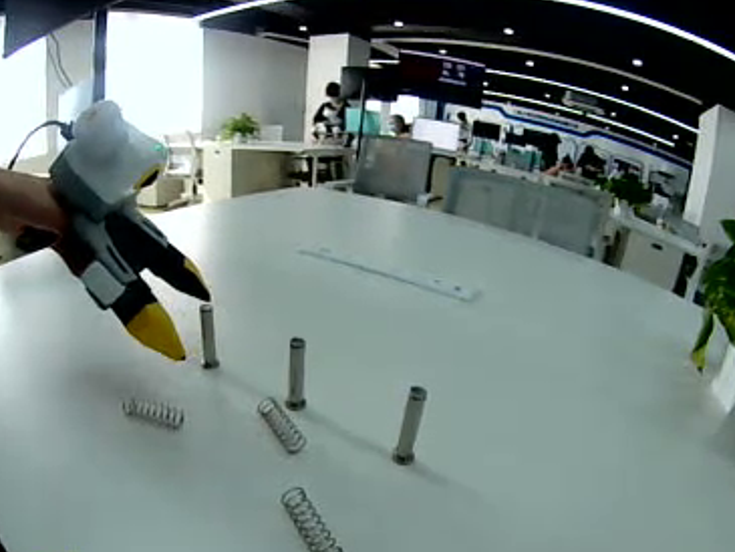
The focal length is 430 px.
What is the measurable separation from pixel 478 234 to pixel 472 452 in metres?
0.76

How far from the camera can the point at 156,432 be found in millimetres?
270

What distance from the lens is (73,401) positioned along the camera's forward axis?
0.28 m

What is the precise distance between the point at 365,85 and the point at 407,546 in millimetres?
3974

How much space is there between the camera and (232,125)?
4171 mm

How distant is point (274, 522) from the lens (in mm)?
215

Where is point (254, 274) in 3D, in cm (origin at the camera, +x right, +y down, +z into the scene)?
(-15.6, -0.4, 58.4)

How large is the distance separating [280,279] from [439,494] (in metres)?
0.39

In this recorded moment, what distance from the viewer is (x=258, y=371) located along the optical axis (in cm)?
36.3

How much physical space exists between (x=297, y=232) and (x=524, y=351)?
49.9 centimetres

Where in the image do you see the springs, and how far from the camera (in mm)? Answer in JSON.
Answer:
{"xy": [311, 528], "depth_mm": 206}

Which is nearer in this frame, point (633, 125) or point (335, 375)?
point (335, 375)

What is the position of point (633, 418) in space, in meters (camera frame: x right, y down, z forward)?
(0.285, 0.129, 0.369)

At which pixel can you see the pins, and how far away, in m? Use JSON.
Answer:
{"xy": [295, 369], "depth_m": 0.309}

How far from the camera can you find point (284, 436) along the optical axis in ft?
0.92

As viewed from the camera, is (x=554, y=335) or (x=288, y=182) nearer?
(x=554, y=335)

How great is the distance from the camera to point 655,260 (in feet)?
7.77

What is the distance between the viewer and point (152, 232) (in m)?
0.33

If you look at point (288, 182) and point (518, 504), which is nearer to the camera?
point (518, 504)
